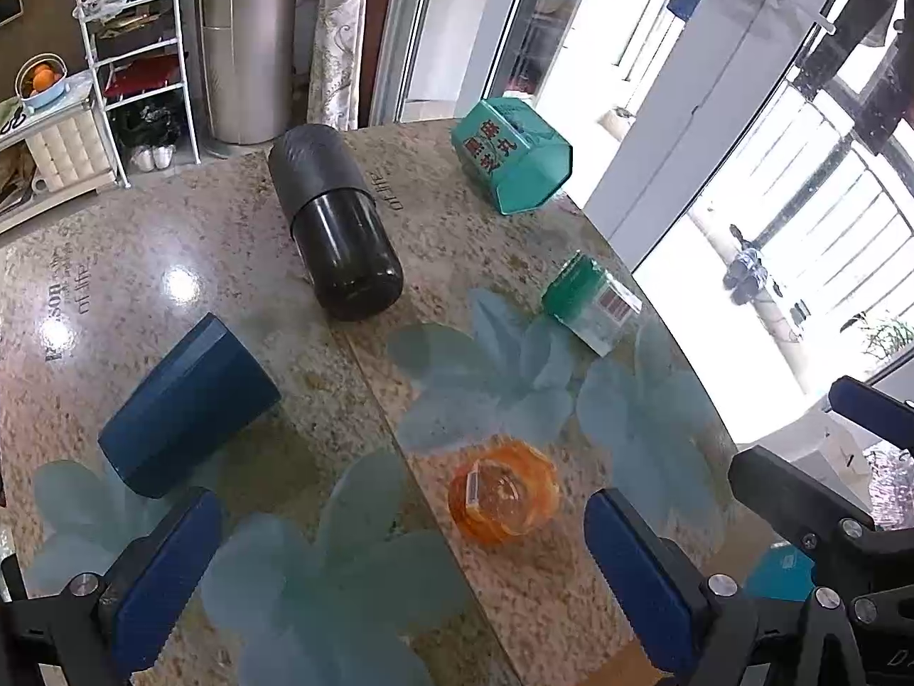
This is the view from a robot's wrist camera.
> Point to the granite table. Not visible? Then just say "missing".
column 192, row 250
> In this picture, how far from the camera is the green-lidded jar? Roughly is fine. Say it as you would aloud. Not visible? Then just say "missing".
Three hundred thirty-seven millimetres
